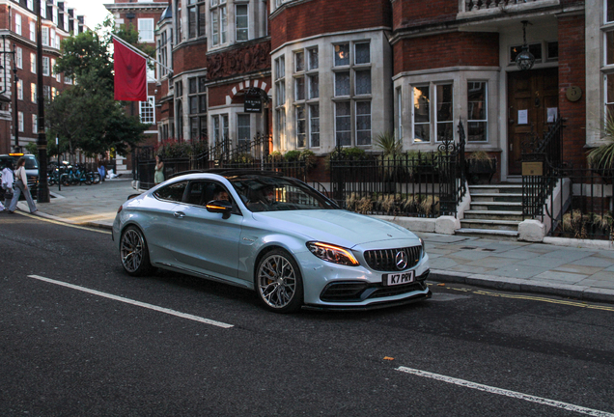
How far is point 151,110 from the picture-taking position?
2544 inches

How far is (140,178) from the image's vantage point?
2653 centimetres

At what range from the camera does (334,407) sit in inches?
155

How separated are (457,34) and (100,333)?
38.6ft

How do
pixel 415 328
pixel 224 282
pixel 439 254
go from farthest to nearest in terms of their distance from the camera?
1. pixel 439 254
2. pixel 224 282
3. pixel 415 328

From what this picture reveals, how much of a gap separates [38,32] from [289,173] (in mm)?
12031

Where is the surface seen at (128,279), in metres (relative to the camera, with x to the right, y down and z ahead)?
(-2.41, 0.96, 8.28)

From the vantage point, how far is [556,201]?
11.9 meters

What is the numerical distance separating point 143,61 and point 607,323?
68.1 feet

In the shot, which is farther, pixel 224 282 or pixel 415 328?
pixel 224 282

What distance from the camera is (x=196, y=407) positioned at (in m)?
3.95

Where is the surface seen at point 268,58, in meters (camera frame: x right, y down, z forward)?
(-1.32, -5.18, 21.16)

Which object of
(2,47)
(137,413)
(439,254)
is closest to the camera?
(137,413)

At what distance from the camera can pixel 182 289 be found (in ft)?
25.3

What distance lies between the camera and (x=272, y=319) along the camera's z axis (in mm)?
6219

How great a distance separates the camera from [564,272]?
8.47 metres

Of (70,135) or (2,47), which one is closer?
(70,135)

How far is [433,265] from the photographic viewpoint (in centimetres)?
919

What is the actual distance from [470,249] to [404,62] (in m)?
6.34

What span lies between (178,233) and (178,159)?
49.0 ft

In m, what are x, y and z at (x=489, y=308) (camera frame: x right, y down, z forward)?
(2.05, 1.12, 6.87)

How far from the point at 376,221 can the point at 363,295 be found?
1.31 metres

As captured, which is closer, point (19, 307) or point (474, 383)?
point (474, 383)
